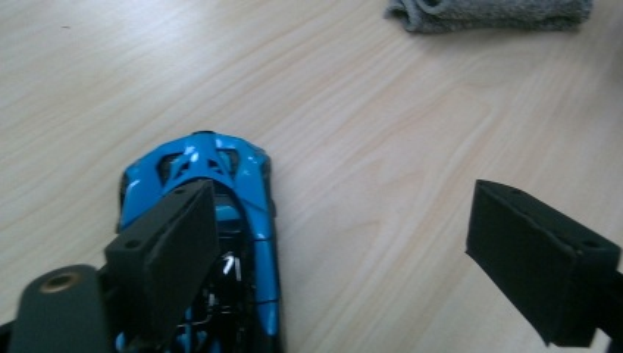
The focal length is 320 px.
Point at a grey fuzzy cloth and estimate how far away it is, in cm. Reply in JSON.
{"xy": [429, 16], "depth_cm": 22.3}
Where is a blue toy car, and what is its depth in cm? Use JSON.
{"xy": [229, 322], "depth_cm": 11.8}
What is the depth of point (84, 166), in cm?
16.7
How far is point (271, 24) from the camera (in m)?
0.224
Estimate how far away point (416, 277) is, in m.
0.156
